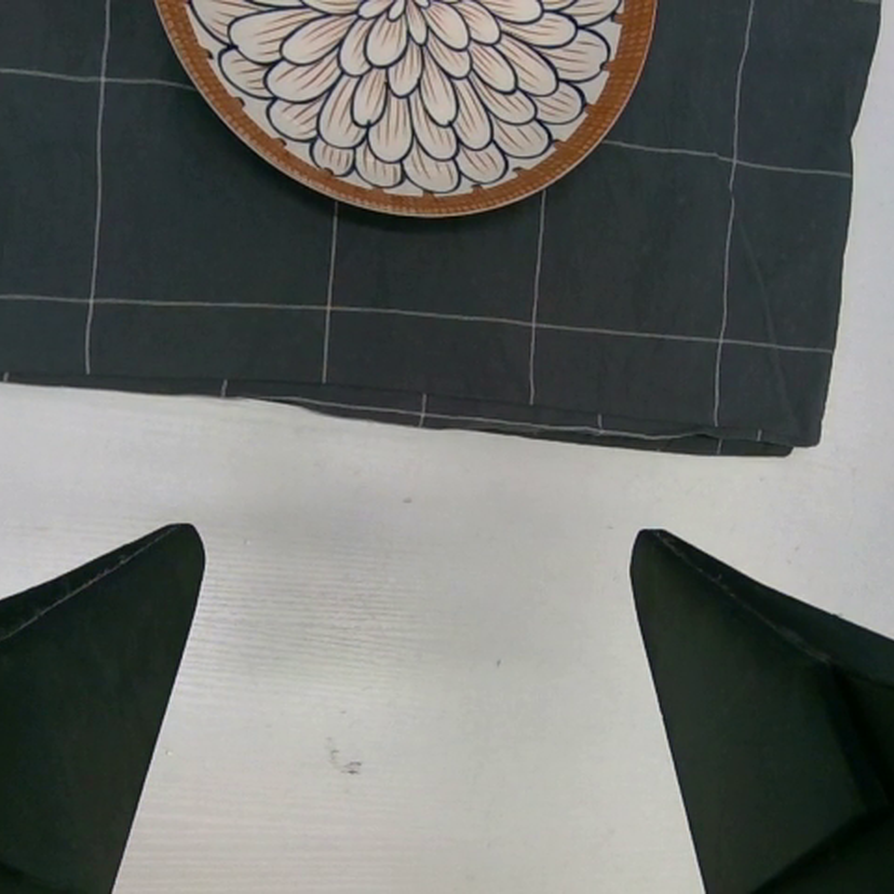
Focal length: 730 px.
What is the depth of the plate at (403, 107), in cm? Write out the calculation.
True size ≈ 16.6 cm
Edges: (215, 108), (621, 108)
Size in pixels = 621 − 215 = 406 px
Depth = focal length × true size ÷ size in pixels = 730 × 16.6 ÷ 406 = 29.8 cm
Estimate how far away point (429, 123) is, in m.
0.316
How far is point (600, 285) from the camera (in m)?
0.343
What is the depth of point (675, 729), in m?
0.122
